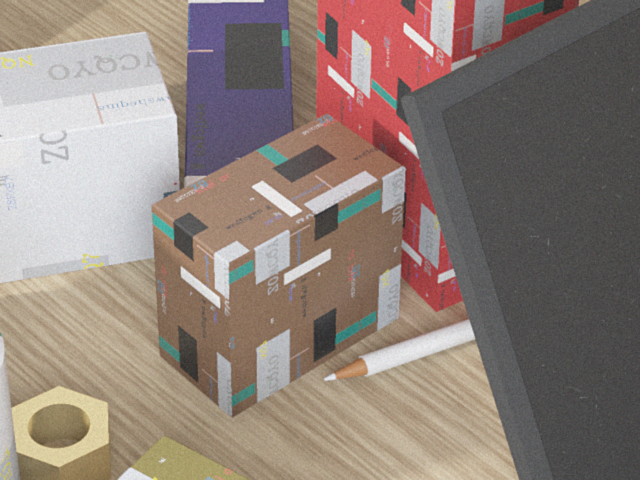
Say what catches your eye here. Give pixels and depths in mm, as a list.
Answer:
- nut (59, 423): 843 mm

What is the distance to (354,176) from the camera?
2.774 ft

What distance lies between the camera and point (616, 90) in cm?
76.4

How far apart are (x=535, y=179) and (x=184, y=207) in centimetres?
15.5

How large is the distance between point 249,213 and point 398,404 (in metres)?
0.106

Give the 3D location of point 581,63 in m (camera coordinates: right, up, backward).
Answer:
(0.094, 0.063, -0.753)

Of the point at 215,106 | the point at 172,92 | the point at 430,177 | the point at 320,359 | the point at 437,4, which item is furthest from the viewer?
the point at 172,92

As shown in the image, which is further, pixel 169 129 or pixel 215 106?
pixel 215 106

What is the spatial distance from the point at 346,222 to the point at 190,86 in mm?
155

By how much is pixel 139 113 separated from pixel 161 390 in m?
0.117

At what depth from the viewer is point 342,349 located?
888 millimetres

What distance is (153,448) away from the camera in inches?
29.40

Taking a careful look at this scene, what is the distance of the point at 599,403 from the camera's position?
771mm

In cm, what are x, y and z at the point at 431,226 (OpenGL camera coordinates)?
(4.7, 0.6, -88.4)

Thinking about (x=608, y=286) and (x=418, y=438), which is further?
(x=418, y=438)

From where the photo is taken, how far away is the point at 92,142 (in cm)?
88.4

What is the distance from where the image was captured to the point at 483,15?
0.816 m

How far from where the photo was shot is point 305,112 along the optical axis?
3.336 ft
